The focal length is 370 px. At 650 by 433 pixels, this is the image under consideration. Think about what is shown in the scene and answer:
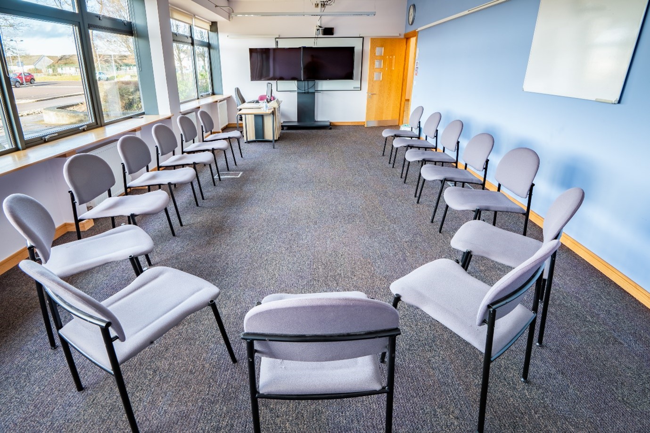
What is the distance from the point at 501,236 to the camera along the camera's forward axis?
2227 millimetres

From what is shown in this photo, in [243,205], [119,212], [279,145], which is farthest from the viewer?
[279,145]

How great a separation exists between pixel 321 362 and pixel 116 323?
0.73 metres

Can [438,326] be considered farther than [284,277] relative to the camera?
No

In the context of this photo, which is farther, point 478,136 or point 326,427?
point 478,136

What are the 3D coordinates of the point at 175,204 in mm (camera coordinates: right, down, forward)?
(-1366, -106, 3367)

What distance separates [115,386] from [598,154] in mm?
3563

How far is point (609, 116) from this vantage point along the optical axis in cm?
273

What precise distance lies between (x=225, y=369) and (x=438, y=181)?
3956mm

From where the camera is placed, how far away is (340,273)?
8.96 ft

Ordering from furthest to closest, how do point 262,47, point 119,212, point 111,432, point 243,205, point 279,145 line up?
point 262,47 → point 279,145 → point 243,205 → point 119,212 → point 111,432

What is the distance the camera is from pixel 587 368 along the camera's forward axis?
189 centimetres

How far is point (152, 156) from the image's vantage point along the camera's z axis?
5.16m

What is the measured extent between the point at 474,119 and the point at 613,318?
10.6 ft

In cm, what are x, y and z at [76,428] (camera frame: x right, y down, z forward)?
(-105, 90, 156)

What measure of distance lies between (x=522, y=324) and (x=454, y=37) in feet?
17.1

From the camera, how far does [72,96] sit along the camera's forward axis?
3.95 metres

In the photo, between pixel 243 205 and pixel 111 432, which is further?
pixel 243 205

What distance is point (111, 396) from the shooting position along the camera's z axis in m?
1.72

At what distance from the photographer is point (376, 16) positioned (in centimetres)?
845

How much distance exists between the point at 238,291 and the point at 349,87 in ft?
25.0

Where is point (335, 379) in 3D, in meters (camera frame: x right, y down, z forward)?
(0.04, 0.56, 1.26)

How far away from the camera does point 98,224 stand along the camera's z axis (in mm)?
3631
